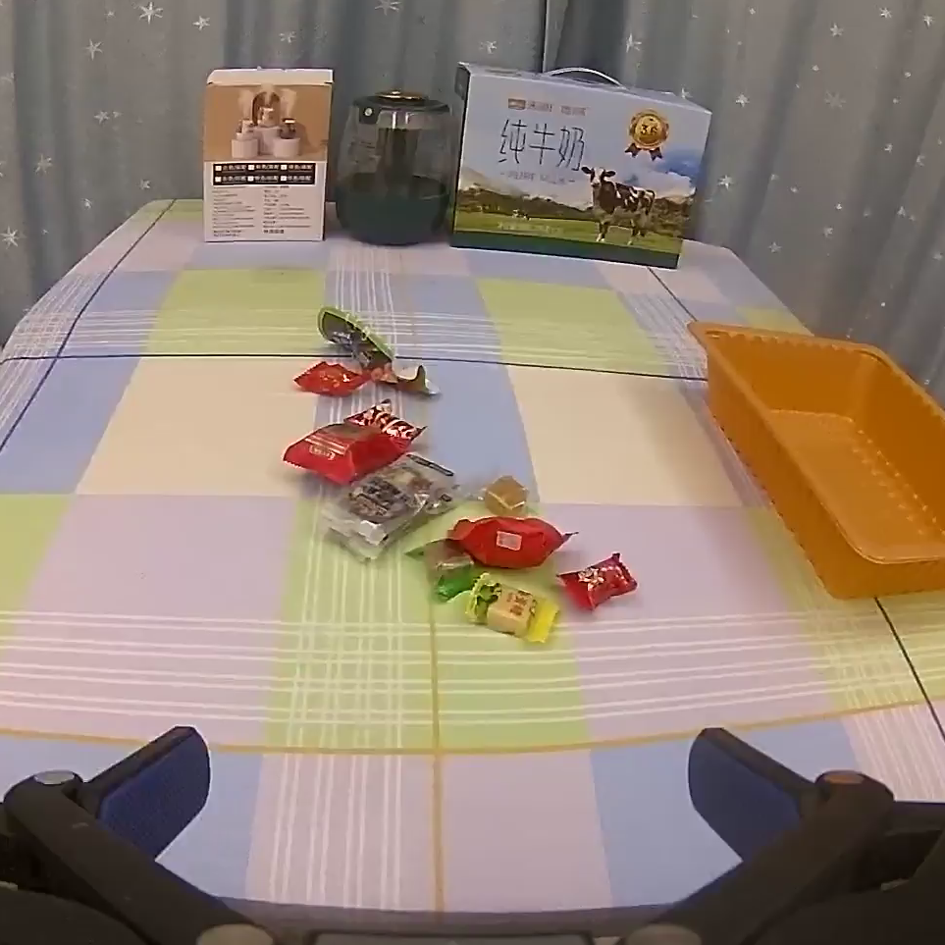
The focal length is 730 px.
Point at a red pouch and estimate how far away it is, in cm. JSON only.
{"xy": [498, 540], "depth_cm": 39.6}
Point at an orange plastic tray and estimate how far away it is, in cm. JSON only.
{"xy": [891, 499], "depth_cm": 51.3}
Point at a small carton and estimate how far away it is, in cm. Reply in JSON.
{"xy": [264, 119], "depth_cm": 64.7}
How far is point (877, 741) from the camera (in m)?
0.343
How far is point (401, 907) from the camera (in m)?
0.268
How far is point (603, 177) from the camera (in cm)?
72.5
